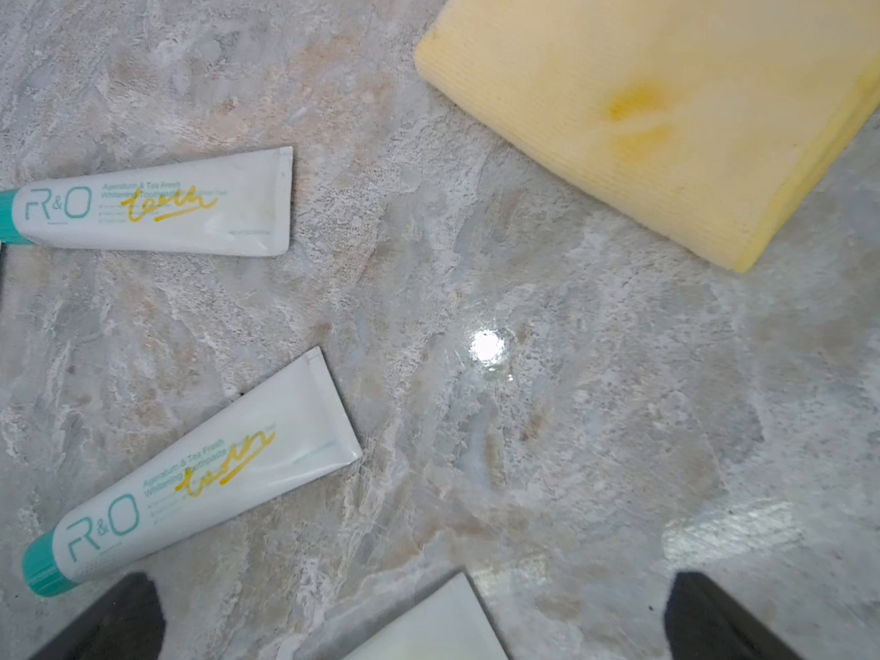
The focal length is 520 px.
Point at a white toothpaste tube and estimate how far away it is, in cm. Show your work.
Position in the image: (276, 440)
Opposite edges: (37, 539), (340, 402)
Size in the image = sqrt((340 - 37)**2 + (539 - 402)**2) = 333 px
Actual size ~ 15.0 cm
Distance from the camera = focal length * actual size / size in the image = 520 * 15.0 / 333 = 23.4 cm
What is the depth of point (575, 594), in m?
0.200
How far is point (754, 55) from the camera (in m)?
0.185
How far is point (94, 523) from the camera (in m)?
0.229
